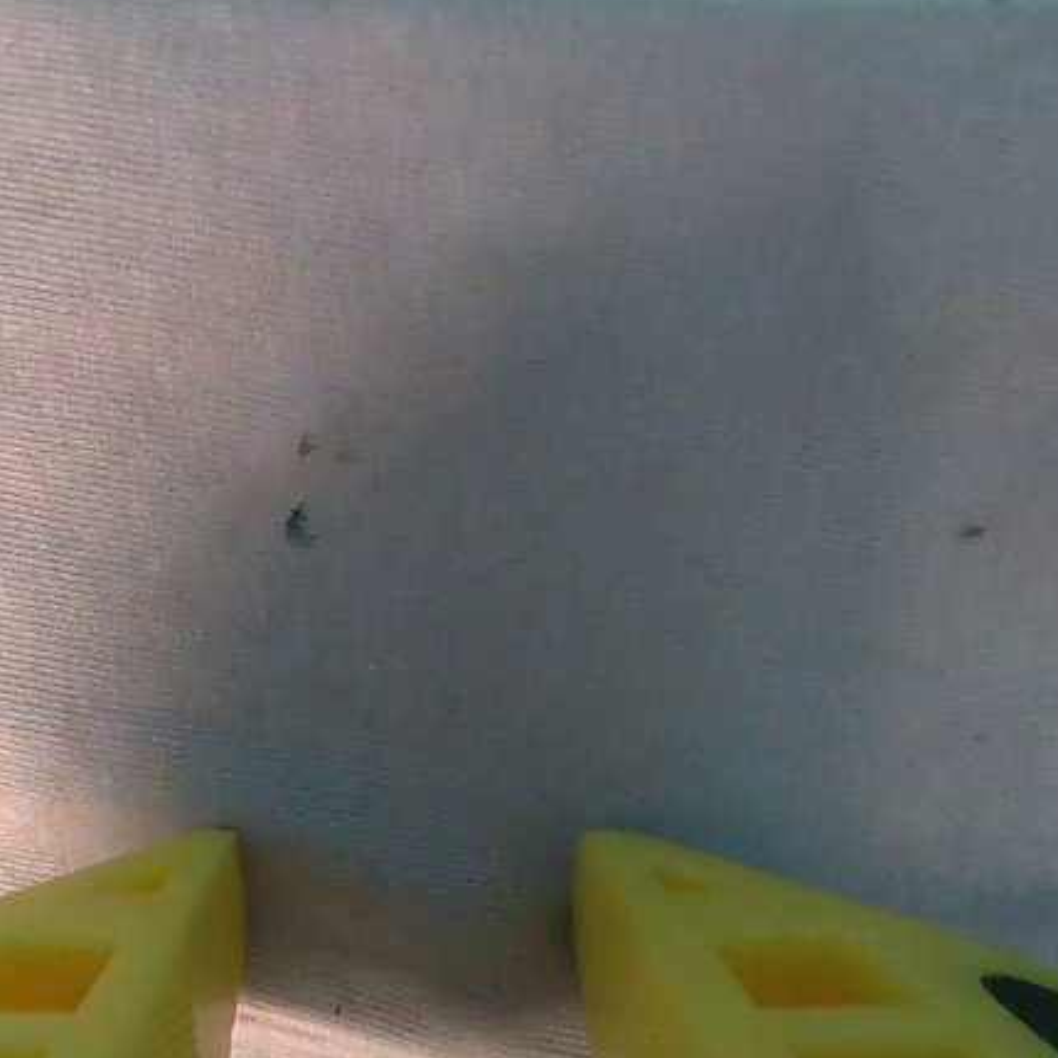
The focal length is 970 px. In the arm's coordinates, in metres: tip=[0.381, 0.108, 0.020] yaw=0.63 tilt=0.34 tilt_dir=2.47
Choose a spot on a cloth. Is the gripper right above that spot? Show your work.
Cloth: at (407, 439)
Going straight down, the gripper lands at: (413, 840)
Gap right in the picture ≈ 0.000 m
Gap up in the picture ≈ 0.042 m
Picture right, in the arm's axes = (cos(yaw), sin(yaw)) = (cos(0.63), sin(0.63)) = (0.808, 0.589)
Picture up, in the arm's axes = (-sin(yaw), cos(yaw)) = (-0.589, 0.808)
Move = gap right × picture right + gap up × picture up = 0.000 × (0.808, 0.589) + 0.042 × (-0.589, 0.808) = (-0.025, 0.034) m
Goal = tip + move = (0.381, 0.108) + (-0.025, 0.034) = (0.356, 0.142) m
Distance to move = √((-0.025)² + 0.034²) = 0.042 m
Lined up (within 0.02 m)? 0.042 ≥ 0.02, so no
